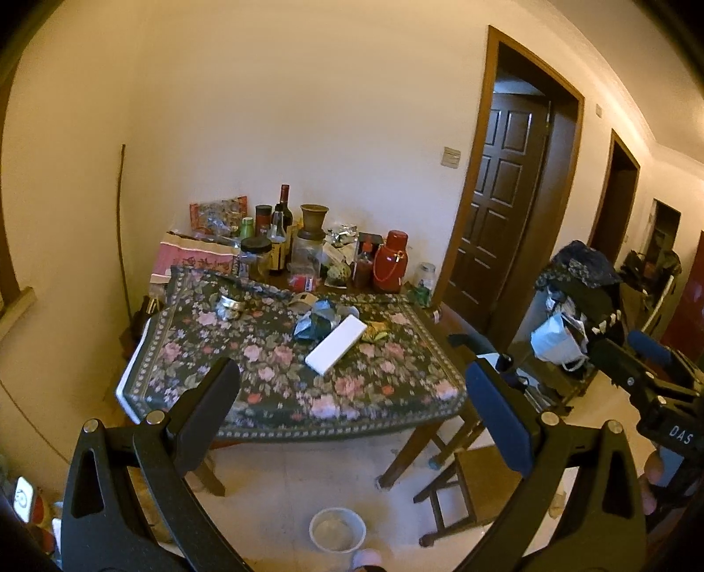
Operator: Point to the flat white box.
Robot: [336, 350]
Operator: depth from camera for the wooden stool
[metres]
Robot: 0.526 metres
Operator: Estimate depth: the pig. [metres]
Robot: I can't see the pig here.
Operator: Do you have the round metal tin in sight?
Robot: Yes
